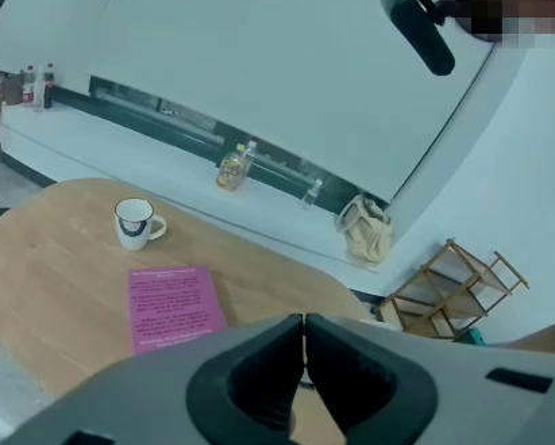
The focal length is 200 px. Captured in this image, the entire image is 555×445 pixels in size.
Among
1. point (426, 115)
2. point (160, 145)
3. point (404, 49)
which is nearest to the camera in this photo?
point (404, 49)

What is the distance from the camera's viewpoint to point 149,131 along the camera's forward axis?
96.5 centimetres

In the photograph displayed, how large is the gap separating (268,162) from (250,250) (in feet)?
2.501

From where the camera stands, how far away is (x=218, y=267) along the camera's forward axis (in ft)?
1.607

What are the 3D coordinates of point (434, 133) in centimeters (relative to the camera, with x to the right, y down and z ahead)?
(78.6, -45.9, 80.7)

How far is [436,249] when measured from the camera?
978 millimetres

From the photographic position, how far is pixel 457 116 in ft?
2.391

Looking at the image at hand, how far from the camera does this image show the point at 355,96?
748 mm

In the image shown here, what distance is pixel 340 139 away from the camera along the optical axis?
86.4 cm

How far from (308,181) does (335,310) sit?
2.733 ft

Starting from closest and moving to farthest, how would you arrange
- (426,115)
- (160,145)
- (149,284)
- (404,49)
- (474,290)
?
1. (149,284)
2. (404,49)
3. (426,115)
4. (160,145)
5. (474,290)

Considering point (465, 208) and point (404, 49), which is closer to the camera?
point (404, 49)

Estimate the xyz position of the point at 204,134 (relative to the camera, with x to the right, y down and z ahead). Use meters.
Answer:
(-0.413, -0.484, 1.068)

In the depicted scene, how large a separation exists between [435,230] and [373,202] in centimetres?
37.7

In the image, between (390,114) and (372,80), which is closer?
(372,80)

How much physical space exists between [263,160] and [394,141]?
2.380ft

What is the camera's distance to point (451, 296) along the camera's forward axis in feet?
2.553

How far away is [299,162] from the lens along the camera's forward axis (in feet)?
3.795

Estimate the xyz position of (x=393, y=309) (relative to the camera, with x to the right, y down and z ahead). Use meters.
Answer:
(0.715, 0.552, 1.100)

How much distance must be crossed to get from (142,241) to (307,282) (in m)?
0.428

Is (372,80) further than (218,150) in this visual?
No

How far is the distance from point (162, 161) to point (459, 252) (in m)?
1.503

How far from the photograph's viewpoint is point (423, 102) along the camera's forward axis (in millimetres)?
725
